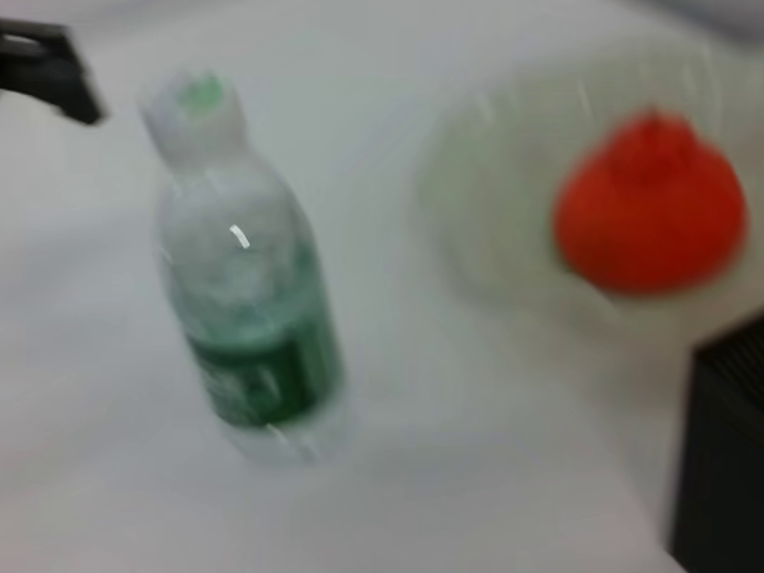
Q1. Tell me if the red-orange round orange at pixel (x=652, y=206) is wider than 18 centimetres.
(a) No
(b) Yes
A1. a

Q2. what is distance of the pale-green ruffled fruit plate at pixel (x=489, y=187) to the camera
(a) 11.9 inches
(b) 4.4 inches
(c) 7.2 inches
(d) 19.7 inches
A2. d

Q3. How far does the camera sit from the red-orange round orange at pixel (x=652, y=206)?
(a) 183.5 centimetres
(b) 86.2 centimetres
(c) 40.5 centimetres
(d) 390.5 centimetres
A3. c

